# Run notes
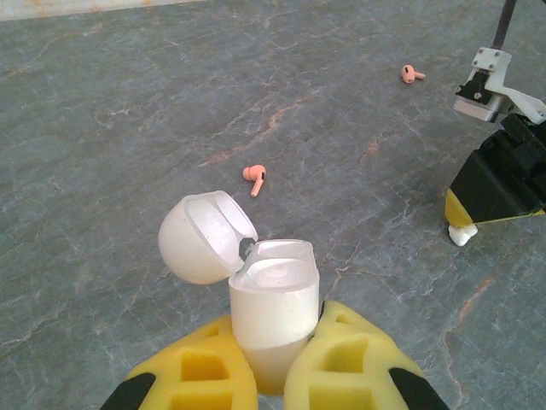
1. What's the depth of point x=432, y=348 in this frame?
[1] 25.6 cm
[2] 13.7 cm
[1] 25.6 cm
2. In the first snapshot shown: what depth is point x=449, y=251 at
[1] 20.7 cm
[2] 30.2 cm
[2] 30.2 cm
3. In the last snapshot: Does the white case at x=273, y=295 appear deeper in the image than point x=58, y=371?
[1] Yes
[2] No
[2] No
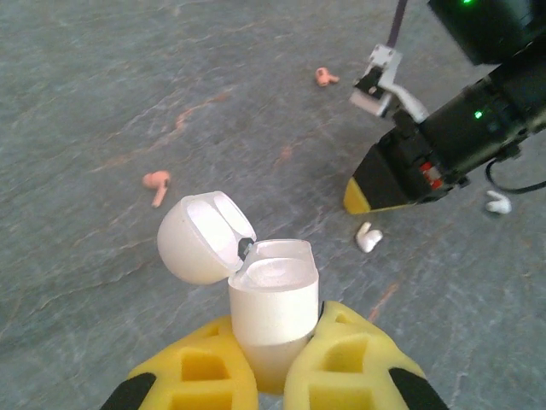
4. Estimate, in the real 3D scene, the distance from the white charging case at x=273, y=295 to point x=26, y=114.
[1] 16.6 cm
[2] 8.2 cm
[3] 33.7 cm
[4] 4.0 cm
[3] 33.7 cm
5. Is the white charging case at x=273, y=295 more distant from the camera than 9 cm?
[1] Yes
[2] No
[2] No
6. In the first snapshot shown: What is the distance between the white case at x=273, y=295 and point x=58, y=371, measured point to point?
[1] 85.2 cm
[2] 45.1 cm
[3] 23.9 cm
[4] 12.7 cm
[3] 23.9 cm
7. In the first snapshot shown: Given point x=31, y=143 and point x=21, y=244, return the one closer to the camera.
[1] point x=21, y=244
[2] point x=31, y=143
[1] point x=21, y=244
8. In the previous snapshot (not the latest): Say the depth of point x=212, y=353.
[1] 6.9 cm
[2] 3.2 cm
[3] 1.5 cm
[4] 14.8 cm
[1] 6.9 cm
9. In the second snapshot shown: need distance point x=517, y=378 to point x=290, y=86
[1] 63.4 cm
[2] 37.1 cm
[2] 37.1 cm
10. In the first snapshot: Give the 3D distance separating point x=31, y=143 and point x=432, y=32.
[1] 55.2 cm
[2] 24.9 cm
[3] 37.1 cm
[1] 55.2 cm
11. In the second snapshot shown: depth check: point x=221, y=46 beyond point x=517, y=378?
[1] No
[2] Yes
[2] Yes
